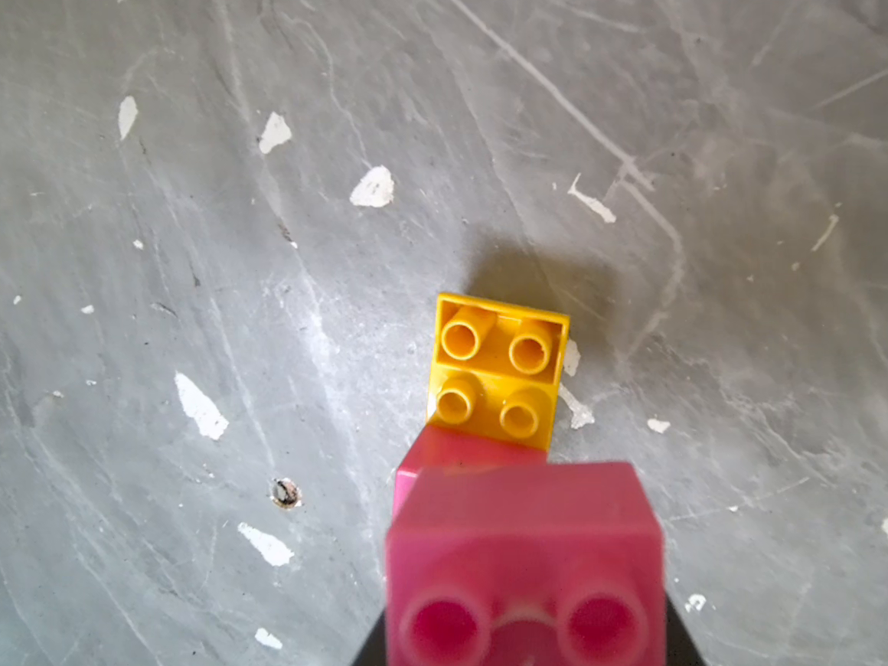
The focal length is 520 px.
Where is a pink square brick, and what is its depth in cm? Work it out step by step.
Position in the image: (526, 586)
Edges: (386, 605), (664, 605)
Size in pixels = 664 - 386 = 278 px
Real size ~ 3.3 cm
Depth = focal length * real size / size in pixels = 520 * 3.3 / 278 = 6.2 cm
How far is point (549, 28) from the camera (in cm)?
12.5
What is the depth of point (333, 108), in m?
0.137
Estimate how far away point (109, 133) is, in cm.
14.7
